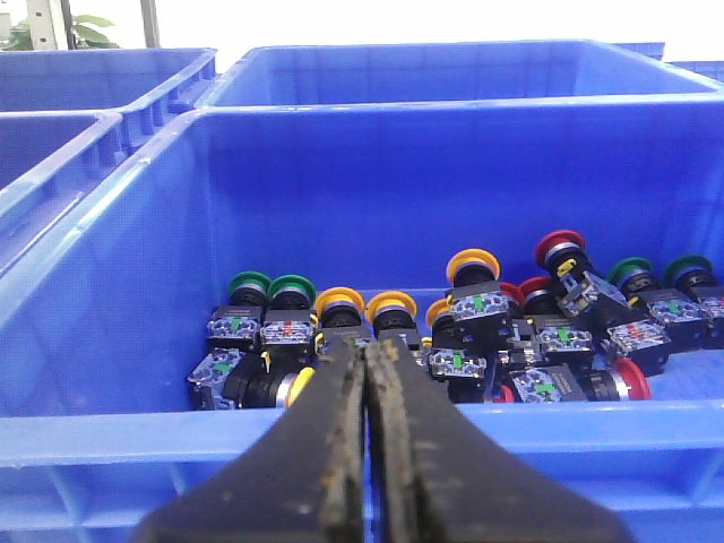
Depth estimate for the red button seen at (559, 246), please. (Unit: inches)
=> 16.4
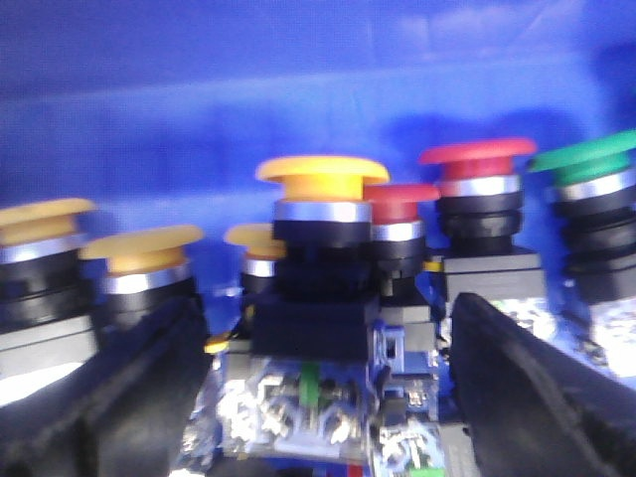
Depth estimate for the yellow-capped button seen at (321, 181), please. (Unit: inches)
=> 5.2
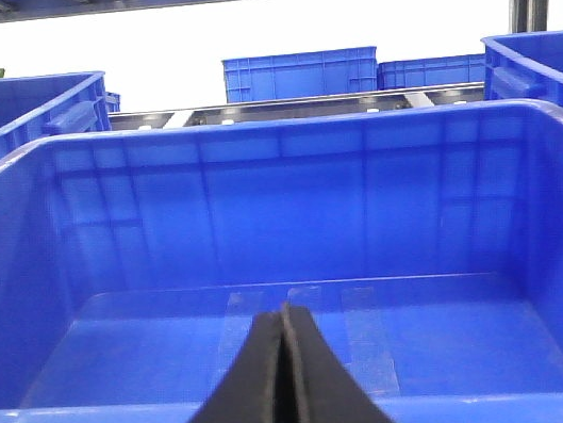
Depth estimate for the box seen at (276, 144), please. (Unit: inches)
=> 17.3
